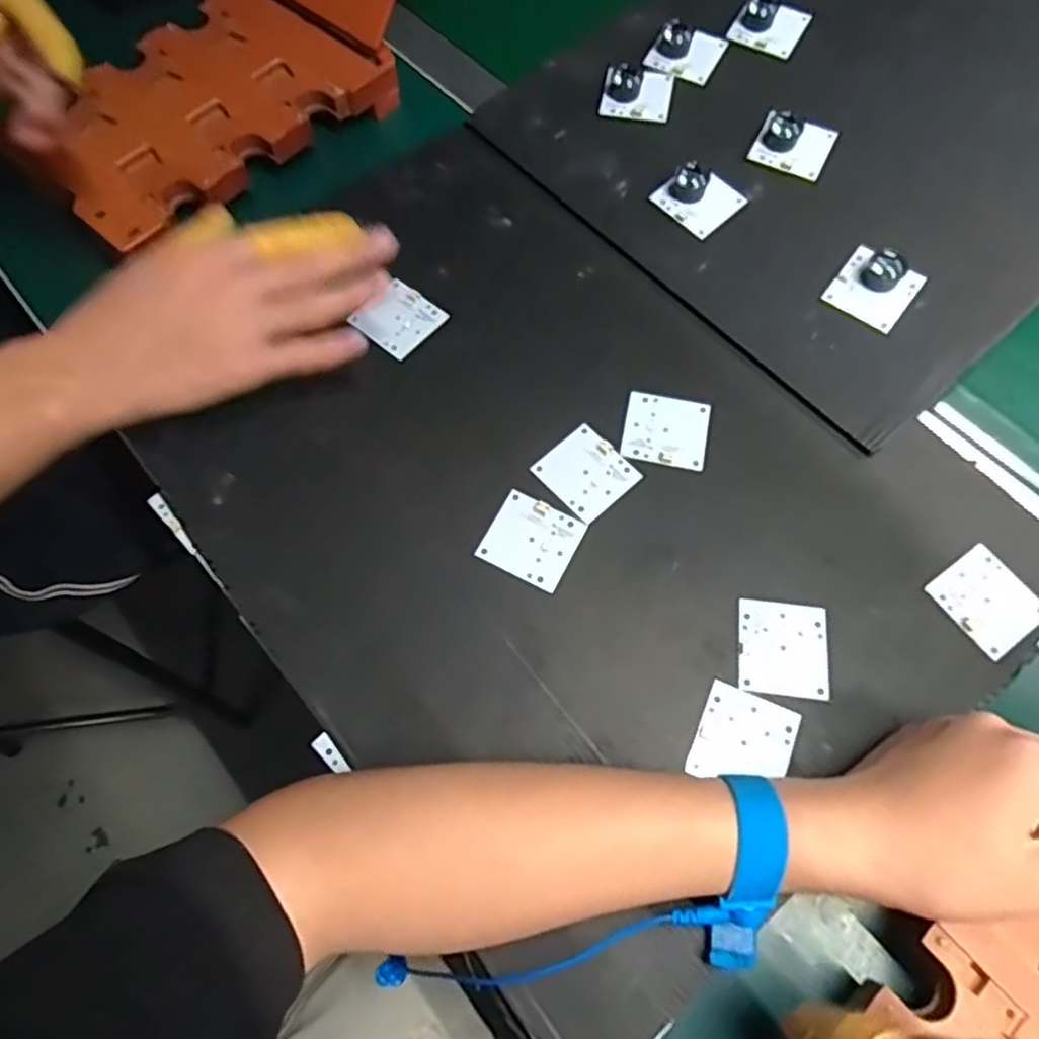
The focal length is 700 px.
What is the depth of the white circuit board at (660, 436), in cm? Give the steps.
Edges: (624, 423), (707, 438)
True size ≈ 4.9 cm
Apparent size = √((707 − 624)² + (438 − 423)²) = 84 px
Distance = focal length × true size / apparent size = 700 × 4.9 / 84 = 40.8 cm
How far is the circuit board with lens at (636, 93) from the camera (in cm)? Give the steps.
Edges: (602, 89), (671, 101)
True size ≈ 4.9 cm
Apparent size = √((671 − 602)² + (101 − 89)²) = 70 px
Distance = focal length × true size / apparent size = 700 × 4.9 / 70 = 49.0 cm
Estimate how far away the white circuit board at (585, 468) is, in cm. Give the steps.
Edges: (557, 444), (615, 502)
True size ≈ 4.6 cm
Apparent size = √((615 − 557)² + (502 − 444)²) = 82 px
Distance = focal length × true size / apparent size = 700 × 4.6 / 82 = 39.3 cm
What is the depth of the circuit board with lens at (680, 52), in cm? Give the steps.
Edges: (654, 40), (716, 67)
True size ≈ 4.8 cm
Apparent size = √((716 − 654)² + (67 − 40)²) = 68 px
Distance = focal length × true size / apparent size = 700 × 4.8 / 68 = 49.4 cm
